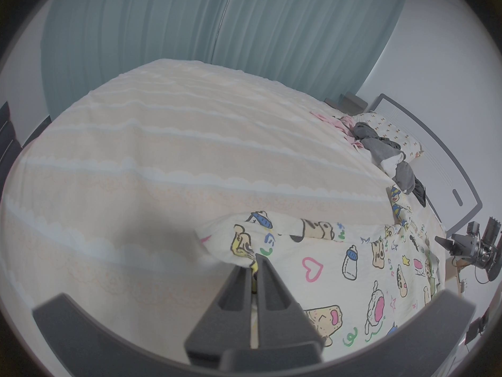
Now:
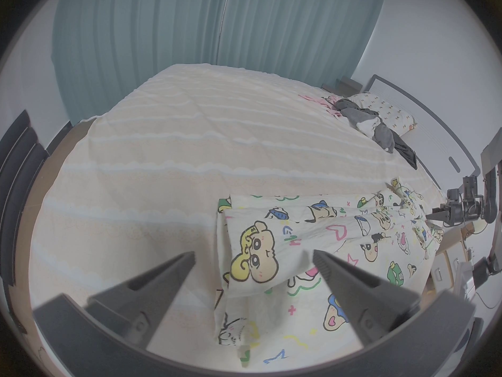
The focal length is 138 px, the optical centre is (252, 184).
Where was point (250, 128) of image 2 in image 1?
[240, 210]
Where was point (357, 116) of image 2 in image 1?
[382, 151]
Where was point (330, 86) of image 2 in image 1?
[333, 101]
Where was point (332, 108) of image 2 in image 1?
[349, 133]
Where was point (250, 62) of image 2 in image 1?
[251, 65]
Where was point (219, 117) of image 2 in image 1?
[172, 170]
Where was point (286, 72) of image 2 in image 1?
[289, 81]
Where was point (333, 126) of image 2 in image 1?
[360, 168]
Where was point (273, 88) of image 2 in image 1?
[279, 100]
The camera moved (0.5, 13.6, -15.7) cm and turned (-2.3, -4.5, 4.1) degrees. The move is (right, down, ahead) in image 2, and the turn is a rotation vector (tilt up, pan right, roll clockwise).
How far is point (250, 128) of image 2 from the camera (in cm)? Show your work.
Same point in image 1: (240, 210)
Lens distortion: small
Without the rotation = (240, 210) rotated by (2.3, 4.5, -4.1) degrees = (253, 205)
Shift in y = 205 − 128 = 77 px
Pixels from centre = 205 − 184 = 21 px
Depth = (focal length × move down − pixels from centre × move ahead) / shift = (138 × 13.6 − 21 × (-15.7)) / 77 = (1876.8 − (-329.7)) / 77 = 2206.5 / 77 = 28.7 cm
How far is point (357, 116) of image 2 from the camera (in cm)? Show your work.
Same point in image 1: (382, 151)
Lens distortion: too large to triangulate
Depth by eye ≈ 47.2 cm
